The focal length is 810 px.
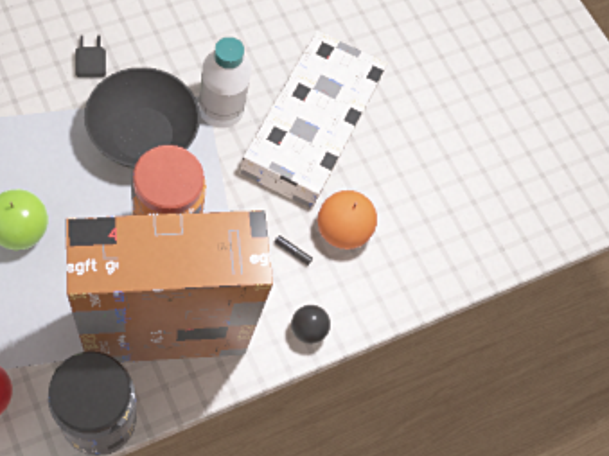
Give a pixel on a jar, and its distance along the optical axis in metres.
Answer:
(94,403), 0.638 metres

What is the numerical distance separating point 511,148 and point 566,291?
84.5 cm

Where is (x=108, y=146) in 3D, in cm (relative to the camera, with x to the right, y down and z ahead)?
(-21.0, -8.8, 85.7)

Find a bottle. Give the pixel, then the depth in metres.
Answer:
(225,83), 0.832 metres

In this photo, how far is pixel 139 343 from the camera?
72.3 centimetres

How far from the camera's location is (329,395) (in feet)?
5.04

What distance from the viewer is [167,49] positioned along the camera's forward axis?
935 millimetres

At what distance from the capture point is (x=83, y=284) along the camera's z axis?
0.59m

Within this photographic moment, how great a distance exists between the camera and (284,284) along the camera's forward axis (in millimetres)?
840

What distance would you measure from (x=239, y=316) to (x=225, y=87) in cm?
26.8

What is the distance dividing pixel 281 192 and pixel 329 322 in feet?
0.53

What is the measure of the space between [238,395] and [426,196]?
0.31 m

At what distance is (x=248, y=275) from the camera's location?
61.6 cm

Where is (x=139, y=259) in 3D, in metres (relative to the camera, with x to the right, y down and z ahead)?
(-0.125, 0.024, 0.606)

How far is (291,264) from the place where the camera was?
85.1 cm

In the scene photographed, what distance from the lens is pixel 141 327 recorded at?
679 mm
